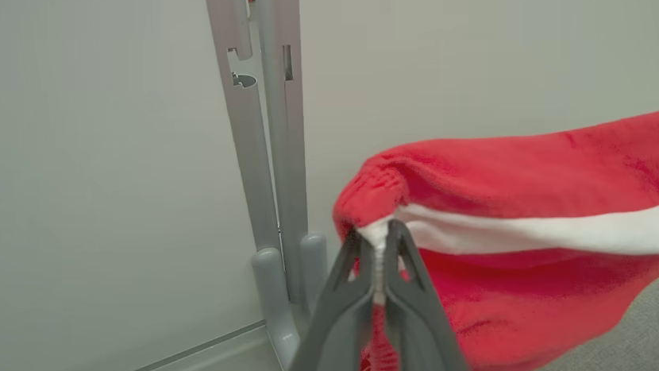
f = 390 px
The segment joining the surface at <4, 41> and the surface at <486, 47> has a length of 467 mm.
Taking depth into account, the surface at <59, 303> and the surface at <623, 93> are 879 mm apart.
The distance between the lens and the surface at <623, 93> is 613 mm.
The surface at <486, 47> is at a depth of 466 mm.
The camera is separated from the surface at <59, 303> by 471 mm.
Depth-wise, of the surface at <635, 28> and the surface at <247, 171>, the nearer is the surface at <247, 171>.
